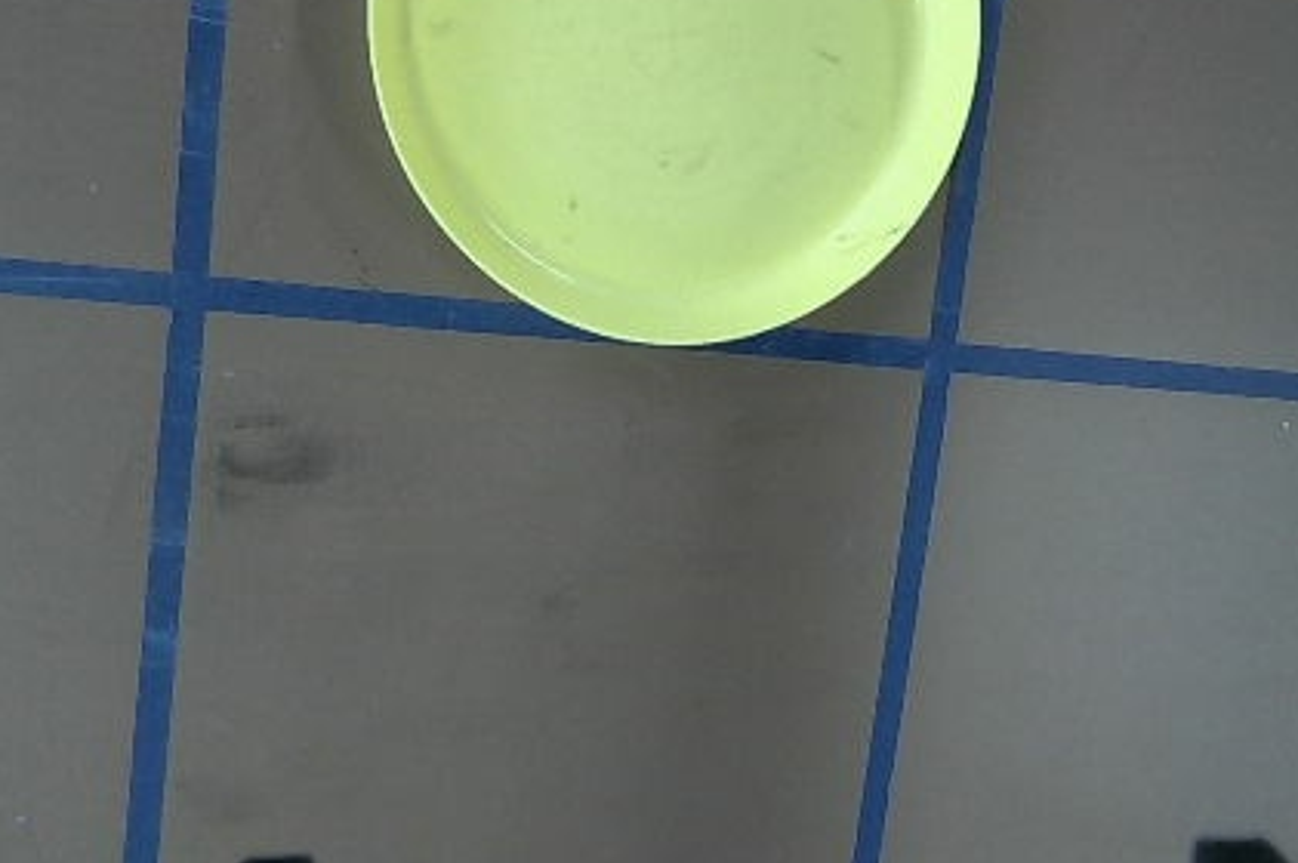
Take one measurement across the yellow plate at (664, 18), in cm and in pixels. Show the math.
True size ≈ 18.6 cm
Opposite edges: (368, 18), (978, 18)
Size in pixels = 978 - 368 = 610 px
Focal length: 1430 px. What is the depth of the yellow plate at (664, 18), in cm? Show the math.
Distance from the camera = focal length × true size / size in pixels = 1430 × 18.6 / 610 = 43.6 cm
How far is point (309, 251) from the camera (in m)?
0.416
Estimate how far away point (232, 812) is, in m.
0.436
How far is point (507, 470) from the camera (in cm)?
44.1
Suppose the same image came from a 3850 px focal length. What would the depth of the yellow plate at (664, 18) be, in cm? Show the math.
Distance from the camera = focal length × true size / size in pixels = 3850 × 18.6 / 610 = 117.4 cm
